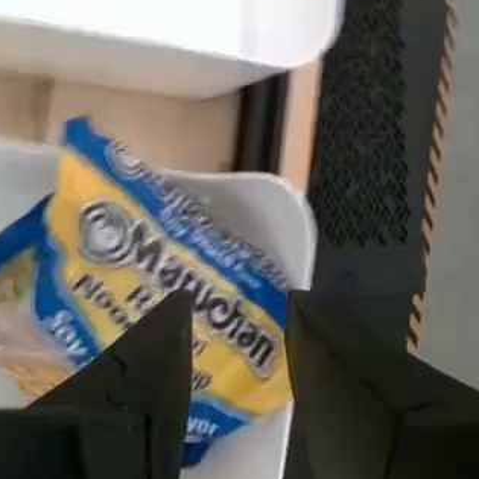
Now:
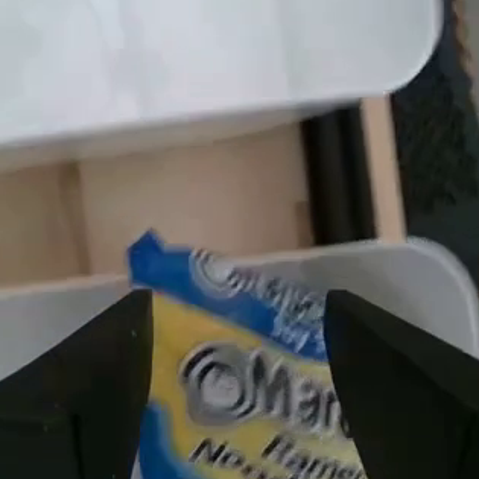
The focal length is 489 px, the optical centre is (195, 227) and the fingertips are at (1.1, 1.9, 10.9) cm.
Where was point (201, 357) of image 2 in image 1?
[97, 207]
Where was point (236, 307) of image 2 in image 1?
[135, 188]
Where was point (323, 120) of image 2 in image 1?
[256, 95]
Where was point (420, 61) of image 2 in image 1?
[319, 51]
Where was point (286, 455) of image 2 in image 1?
[143, 304]
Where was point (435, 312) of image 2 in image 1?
[286, 244]
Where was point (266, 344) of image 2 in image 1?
[150, 220]
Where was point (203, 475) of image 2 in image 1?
[79, 307]
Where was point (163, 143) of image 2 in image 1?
[126, 79]
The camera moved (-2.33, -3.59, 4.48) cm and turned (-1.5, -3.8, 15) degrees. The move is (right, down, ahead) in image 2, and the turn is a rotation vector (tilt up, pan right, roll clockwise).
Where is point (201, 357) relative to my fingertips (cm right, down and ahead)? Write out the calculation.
Match in image 1: (97, 207)
Lens distortion: small
Without the rotation = (97, 207) rotated by (1.5, 3.8, -15) degrees = (126, 216)
Parallax in y = 216 - 357 = -141 px
Pixels from centre = 216 - 227 = -11 px
Depth = (focal length * move down - pixels from centre * move ahead) / parallax = (489 * (-3.59) - (-11) * 4.48) / (-141) = (-1755.51 - (-49.28)) / (-141) = -1706.23 / (-141) = 12.1 cm
Right of the camera = (x - centre x) * depth / focal length = (201 - 195) * 12.1 / 489 = 0.1 cm
Down from the camera = (y - centre y) * depth / focal length = (357 - 227) * 12.1 / 489 = 3.2 cm
Offset = (right, down, depth) - fingertips = (0.1, 3.2, 12.1) - (1.1, 1.9, 10.9) = (-1.0, 1.3, 1.2) cm
Would closing now pinch that exact spot? maybe
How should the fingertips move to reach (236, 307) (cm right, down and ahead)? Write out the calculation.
Match in image 1: (135, 188)
Lens distortion: small
Without the rotation = (135, 188) rotated by (1.5, 3.8, -15) degrees = (158, 188)
Parallax in y = 188 - 307 = -119 px
Pixels from centre = 188 - 227 = -39 px
Depth = (focal length * move down - pixels from centre * move ahead) / parallax = (489 * (-3.59) - (-39) * 4.48) / (-119) = (-1755.51 - (-174.72)) / (-119) = -1580.79 / (-119) = 13.3 cm
Right of the camera = (x - centre x) * depth / focal length = (236 - 195) * 13.3 / 489 = 1.1 cm
Down from the camera = (y - centre y) * depth / focal length = (307 - 227) * 13.3 / 489 = 2.2 cm
Offset = (right, down, depth) - fingertips = (1.1, 2.2, 13.3) - (1.1, 1.9, 10.9) = (0.0, 0.3, 2.4) cm
Would closing now pinch that exact spot? no
